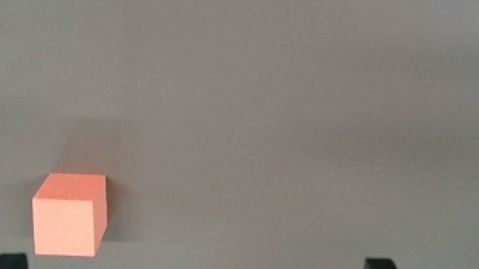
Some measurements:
Input: Tell me the width of the orange block at <69, 215> in the real world. No need to be exact.
Output: My estimate is 8 centimeters.
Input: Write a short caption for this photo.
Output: Orange cube on a grey surface
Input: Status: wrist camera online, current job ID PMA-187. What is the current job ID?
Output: PMA-187
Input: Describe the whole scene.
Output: A single orange or salmon-coloured cube sits near the lower left of a plain grey surface, with soft shadows around it. The rest of the surface is empty. Two dark tips, probably the gripper's fingers, show at the bottom edge.
